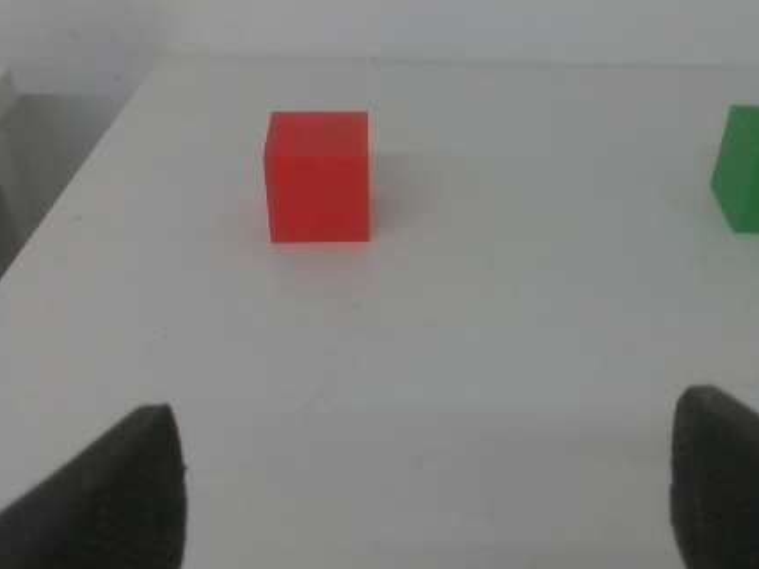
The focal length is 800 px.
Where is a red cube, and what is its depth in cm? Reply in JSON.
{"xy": [315, 153], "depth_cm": 38.5}
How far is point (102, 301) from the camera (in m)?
0.374
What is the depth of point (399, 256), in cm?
41.1
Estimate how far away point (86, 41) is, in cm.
60.6
